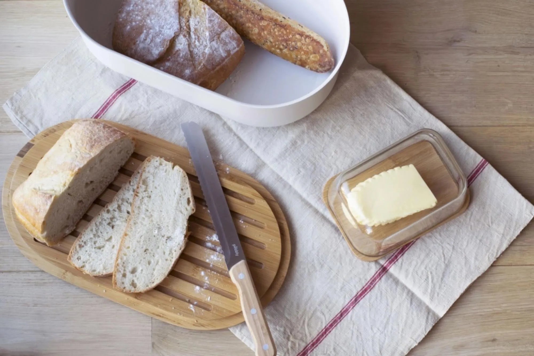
The z-distance from the camera to the bread slice at (153, 227) is 89.5 centimetres.
The straight-line distance between the block of butter at (389, 196) and the bread slice at (153, 227) is 30.0 centimetres.
In camera coordinates, the spot at pixel (531, 129) has a depth of 96.3 centimetres.
The distance from the camera to the glass butter dish lid is 87.9 centimetres.
